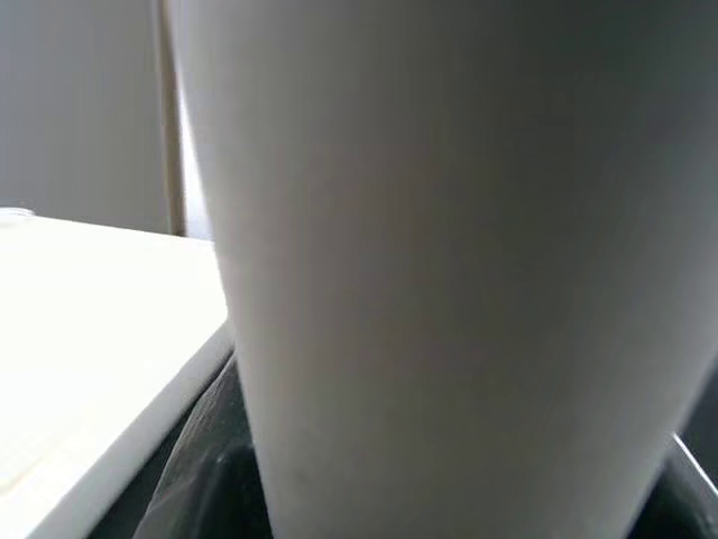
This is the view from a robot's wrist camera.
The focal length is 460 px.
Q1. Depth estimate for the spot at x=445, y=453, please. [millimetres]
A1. Roughly 56 mm from the viewpoint.

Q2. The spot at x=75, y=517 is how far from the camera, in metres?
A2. I'd estimate 0.185 m.

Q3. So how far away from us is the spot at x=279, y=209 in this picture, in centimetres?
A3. It's about 5.0 cm away.

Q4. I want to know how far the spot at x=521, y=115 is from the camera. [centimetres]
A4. About 4.1 cm.

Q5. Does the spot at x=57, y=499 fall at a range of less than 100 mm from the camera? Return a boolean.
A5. False

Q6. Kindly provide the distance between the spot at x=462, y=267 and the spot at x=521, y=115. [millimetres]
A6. I'd say 15 mm.

